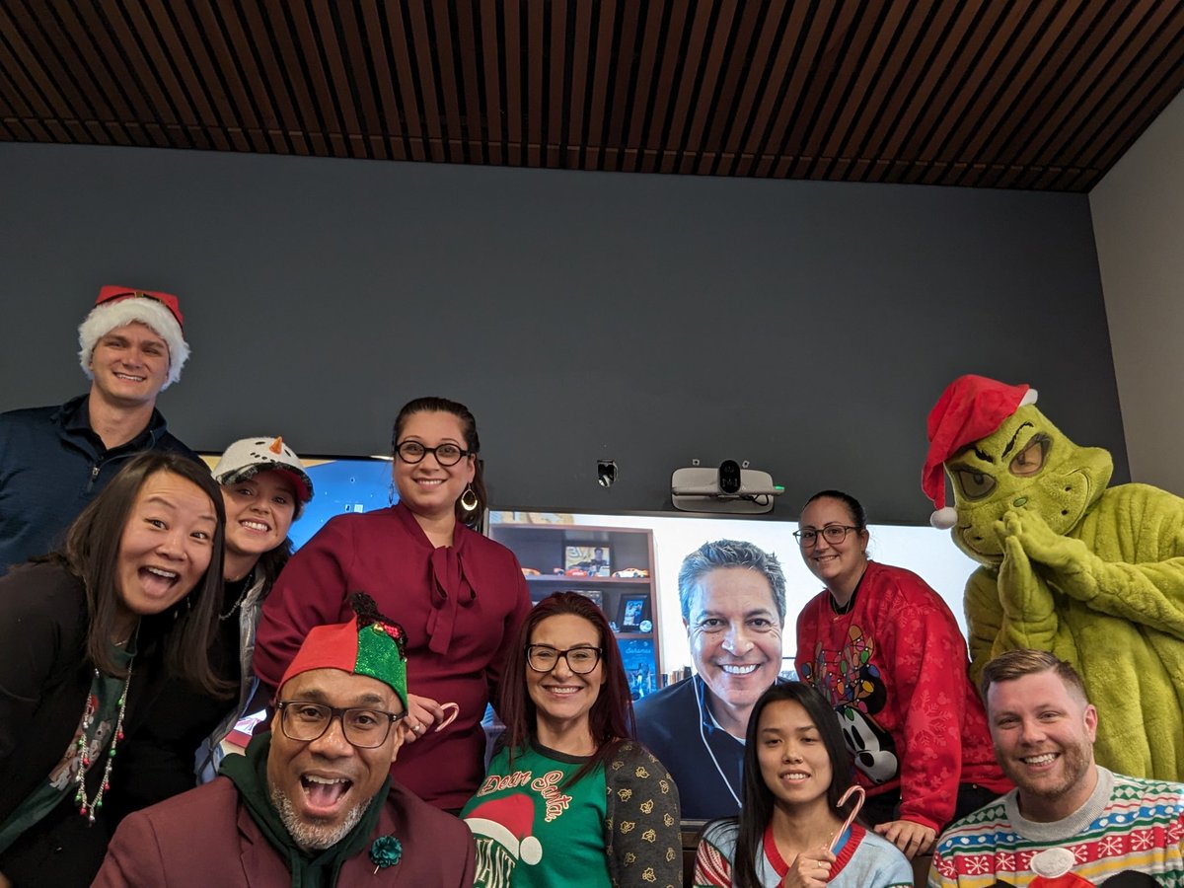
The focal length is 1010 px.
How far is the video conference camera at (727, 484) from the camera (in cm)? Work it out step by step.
Opposite edges: (670, 484), (783, 489)
Physical span ≈ 38.2 cm
Span in the image = sqrt((783 - 670)^2 + (489 - 484)^2) = 113 px
Depth = focal length * physical span / span in the image = 1010 * 38.2 / 113 = 341.4 cm
